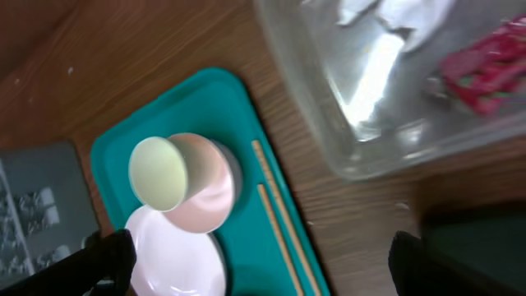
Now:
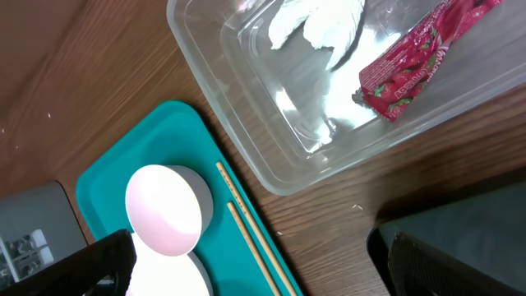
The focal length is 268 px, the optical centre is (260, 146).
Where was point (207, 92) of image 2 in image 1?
[280, 55]
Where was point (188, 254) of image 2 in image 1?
[208, 233]
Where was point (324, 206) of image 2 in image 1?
[365, 201]
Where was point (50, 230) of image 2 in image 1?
[58, 190]
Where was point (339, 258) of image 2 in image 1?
[373, 257]
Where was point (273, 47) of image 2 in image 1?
[339, 22]
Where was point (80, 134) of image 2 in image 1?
[102, 93]
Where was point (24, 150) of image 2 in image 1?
[37, 103]
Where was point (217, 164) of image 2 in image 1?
[253, 142]
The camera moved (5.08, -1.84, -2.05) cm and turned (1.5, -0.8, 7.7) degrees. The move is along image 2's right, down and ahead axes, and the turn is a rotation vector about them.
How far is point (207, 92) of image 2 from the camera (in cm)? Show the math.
Same point in image 1: (280, 55)
Lens distortion: small
Without the rotation = (280, 55) rotated by (-1.5, 0.8, -7.7) degrees = (272, 61)
Shift in x = 272 - 207 = 65 px
Pixels from centre = 272 - 260 = 12 px
Depth = (focal length · move right - pixels from centre · move ahead) / shift = (268 · 5.08 - 12 · (-2.05)) / 65 = (1361.44 - (-24.6)) / 65 = 1386.04 / 65 = 21.3 cm
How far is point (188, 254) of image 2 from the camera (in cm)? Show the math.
Same point in image 1: (208, 233)
Lens distortion: small
Without the rotation = (208, 233) rotated by (-1.5, 0.8, -7.7) degrees = (224, 247)
Shift in x = 224 - 188 = 36 px
Pixels from centre = 224 - 260 = -36 px
Depth = (focal length · move right - pixels from centre · move ahead) / shift = (268 · 5.08 - (-36) · (-2.05)) / 36 = (1361.44 - 73.8) / 36 = 1287.64 / 36 = 35.8 cm
